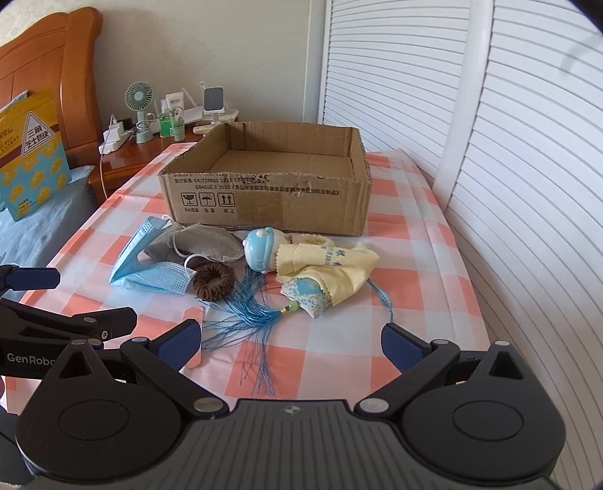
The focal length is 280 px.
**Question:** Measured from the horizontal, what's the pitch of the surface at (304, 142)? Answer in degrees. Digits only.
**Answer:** 85

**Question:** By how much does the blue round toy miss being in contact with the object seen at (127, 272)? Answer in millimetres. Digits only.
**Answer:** 54

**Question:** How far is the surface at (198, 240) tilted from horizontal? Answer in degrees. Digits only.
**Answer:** 4

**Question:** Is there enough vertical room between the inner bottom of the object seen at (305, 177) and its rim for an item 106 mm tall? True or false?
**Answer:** false

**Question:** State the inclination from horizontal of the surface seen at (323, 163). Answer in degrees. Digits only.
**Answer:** 1

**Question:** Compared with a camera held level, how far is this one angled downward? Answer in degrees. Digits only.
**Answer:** 40

